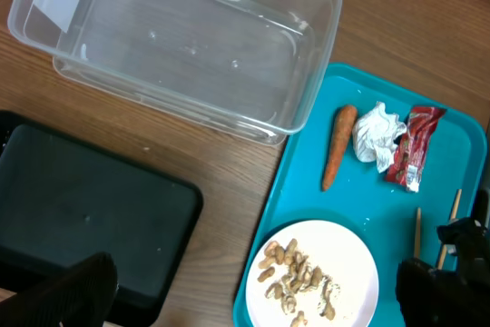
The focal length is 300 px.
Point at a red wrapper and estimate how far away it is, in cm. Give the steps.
Location: (405, 172)
Edge pixels: (401, 185), (428, 107)
Size in pixels = √((428 - 401)² + (185 - 107)²) = 83 px
Physical size ≈ 12.3 cm
Depth = focal length · physical size / size in pixels = 300 · 12.3 / 83 = 44.5 cm
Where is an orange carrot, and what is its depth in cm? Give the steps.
Location: (346, 117)
Edge pixels: (324, 191), (349, 106)
Size in pixels = √((349 - 324)² + (191 - 106)²) = 89 px
Physical size ≈ 12.4 cm
Depth = focal length · physical size / size in pixels = 300 · 12.4 / 89 = 41.8 cm
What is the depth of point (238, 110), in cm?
41.3
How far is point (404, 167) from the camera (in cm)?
42.0
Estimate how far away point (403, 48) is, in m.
0.46
